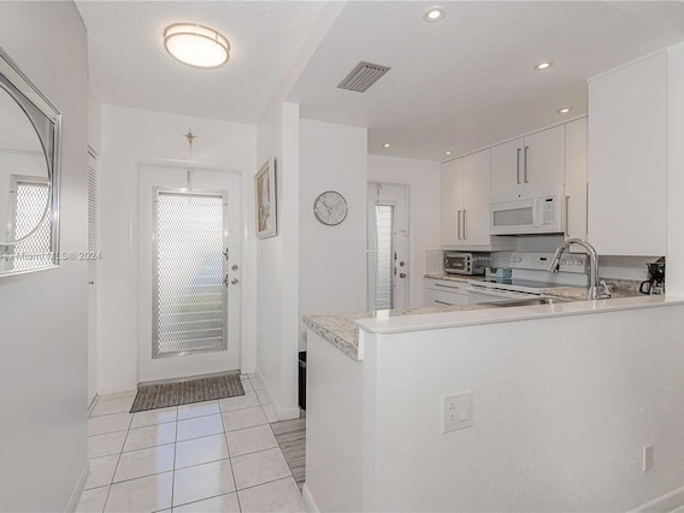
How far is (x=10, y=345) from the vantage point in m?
1.05

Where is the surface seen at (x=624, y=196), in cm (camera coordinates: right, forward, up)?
(163, 199, 34)

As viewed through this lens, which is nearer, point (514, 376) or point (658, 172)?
point (514, 376)

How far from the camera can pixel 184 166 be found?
3131mm

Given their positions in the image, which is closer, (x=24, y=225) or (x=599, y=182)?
(x=24, y=225)

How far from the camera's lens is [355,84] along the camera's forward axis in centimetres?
219

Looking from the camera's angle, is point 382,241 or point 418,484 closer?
point 418,484

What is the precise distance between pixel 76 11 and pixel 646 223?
323cm

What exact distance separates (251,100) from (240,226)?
1194mm

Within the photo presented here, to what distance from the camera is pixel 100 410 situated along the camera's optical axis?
258 centimetres

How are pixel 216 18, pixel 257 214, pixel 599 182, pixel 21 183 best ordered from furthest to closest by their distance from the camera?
pixel 257 214, pixel 599 182, pixel 216 18, pixel 21 183

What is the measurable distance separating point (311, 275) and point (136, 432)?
1.67 meters

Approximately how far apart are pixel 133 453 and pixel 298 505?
44.8 inches

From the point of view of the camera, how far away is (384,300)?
409cm

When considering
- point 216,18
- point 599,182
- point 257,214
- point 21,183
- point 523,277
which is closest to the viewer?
point 21,183

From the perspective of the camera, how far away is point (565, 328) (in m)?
1.32

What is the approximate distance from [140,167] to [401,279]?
9.98 feet

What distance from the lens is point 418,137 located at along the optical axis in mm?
3392

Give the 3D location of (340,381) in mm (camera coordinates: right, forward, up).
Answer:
(-8, 1248, -464)

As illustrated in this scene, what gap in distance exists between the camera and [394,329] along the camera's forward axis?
1011 mm

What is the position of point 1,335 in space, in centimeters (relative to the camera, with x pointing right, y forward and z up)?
(-105, 101, -24)

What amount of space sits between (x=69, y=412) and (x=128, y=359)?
157 centimetres

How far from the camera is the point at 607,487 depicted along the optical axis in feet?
4.79
